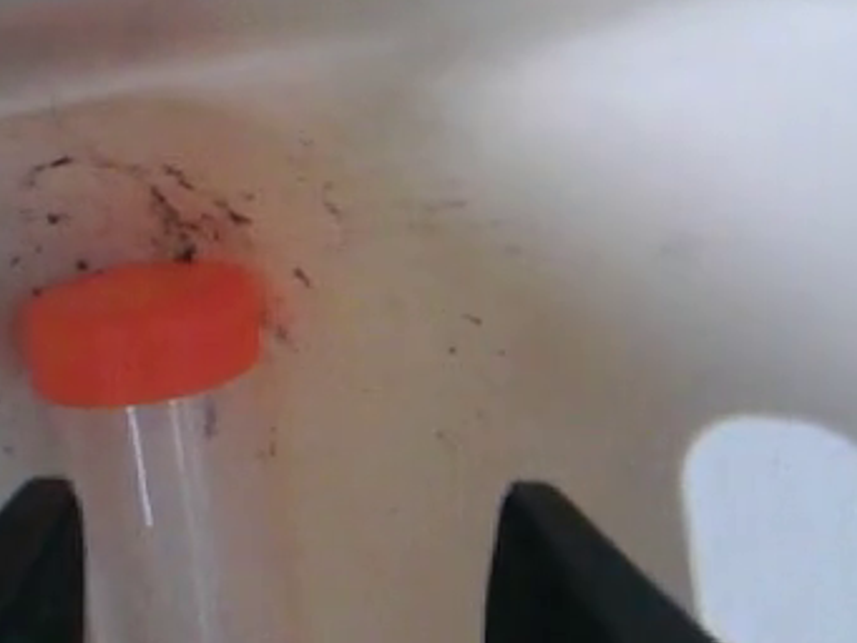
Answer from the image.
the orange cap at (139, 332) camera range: 17.3 cm.
